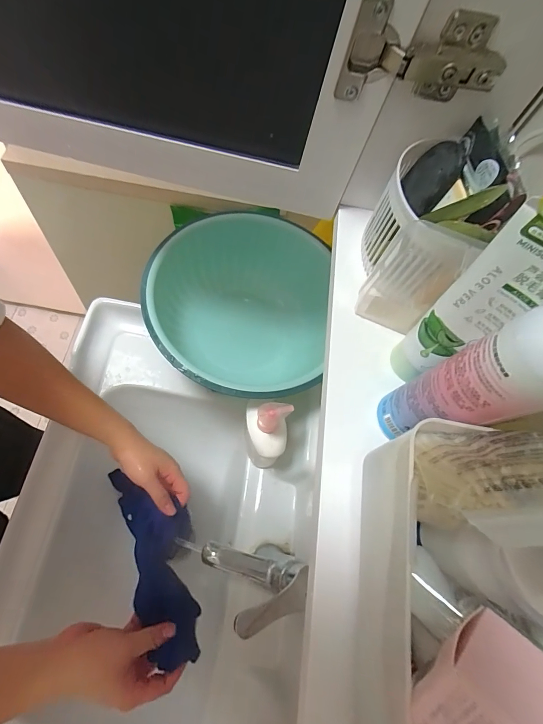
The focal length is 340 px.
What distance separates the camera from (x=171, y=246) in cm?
56.3

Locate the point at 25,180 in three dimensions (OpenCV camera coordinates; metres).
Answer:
(-0.580, -0.424, 0.710)

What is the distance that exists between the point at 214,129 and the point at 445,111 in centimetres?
19.4

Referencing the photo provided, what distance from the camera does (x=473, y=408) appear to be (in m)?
0.208

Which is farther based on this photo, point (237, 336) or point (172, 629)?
point (237, 336)

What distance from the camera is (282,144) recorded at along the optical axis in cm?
33.1

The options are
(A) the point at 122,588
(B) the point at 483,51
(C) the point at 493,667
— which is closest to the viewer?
(C) the point at 493,667

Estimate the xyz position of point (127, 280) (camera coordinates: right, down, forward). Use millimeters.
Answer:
(-429, -236, 929)

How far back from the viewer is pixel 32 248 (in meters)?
1.593

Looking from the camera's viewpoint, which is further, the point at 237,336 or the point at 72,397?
the point at 237,336

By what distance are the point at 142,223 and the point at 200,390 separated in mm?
470

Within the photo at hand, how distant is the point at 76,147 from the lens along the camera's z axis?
1.139ft

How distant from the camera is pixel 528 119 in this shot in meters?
0.306

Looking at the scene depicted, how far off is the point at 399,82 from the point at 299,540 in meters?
0.582

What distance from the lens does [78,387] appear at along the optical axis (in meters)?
0.418

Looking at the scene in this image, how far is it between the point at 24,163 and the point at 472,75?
84.3cm

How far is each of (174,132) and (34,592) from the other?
0.689 m

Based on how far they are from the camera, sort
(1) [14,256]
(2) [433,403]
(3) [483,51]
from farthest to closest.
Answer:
(1) [14,256]
(3) [483,51]
(2) [433,403]

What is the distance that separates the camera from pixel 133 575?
0.552 m

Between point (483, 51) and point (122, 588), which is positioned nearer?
point (483, 51)

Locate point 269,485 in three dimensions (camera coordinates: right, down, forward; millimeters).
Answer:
(-15, 215, 606)

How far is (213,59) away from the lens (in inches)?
8.47

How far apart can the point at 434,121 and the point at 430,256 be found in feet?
0.402
